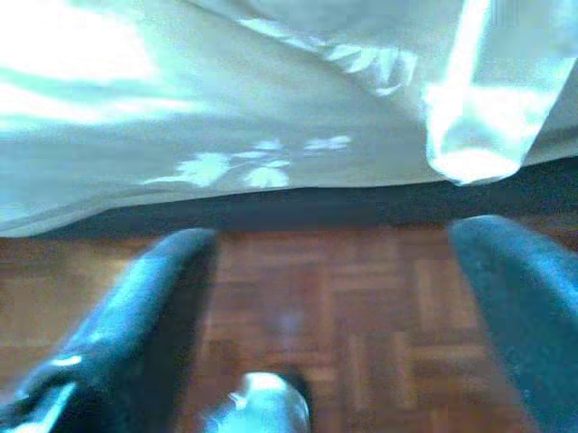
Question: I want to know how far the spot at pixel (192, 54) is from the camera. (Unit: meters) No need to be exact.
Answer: Roughly 0.24 m.

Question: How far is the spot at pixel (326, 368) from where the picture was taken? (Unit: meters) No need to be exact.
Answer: Roughly 0.63 m.

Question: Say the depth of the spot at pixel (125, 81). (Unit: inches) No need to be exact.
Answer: Roughly 10 in.

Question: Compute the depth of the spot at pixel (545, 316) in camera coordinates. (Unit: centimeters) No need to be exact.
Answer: Roughly 7 cm.

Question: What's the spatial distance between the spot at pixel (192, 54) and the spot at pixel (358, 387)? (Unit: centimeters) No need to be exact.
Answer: Roughly 59 cm.

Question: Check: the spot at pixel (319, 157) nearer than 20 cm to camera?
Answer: No.

